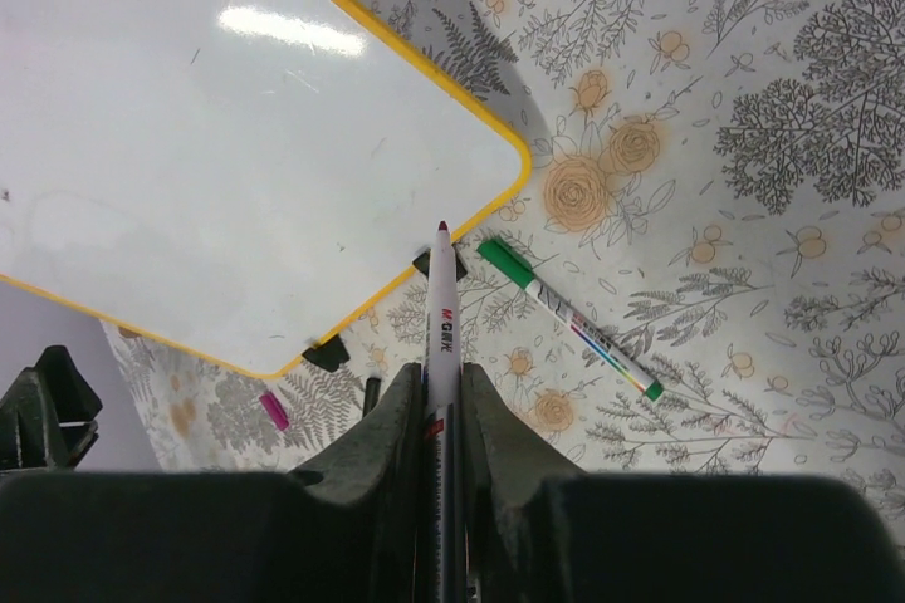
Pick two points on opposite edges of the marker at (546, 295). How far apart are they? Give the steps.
True size ≈ 14.0 cm
Edges: (484, 241), (660, 394)
Size in the image = √((660 - 484)² + (394 - 241)²) = 233 px
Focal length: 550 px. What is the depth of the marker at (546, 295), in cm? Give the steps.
Depth = focal length · true size / size in the image = 550 · 14.0 / 233 = 33.0 cm
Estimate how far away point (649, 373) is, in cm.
31.5
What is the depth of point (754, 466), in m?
0.291
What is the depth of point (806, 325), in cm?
26.2
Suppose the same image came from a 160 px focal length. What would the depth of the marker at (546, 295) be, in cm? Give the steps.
Depth = focal length · true size / size in the image = 160 · 14.0 / 233 = 9.6 cm
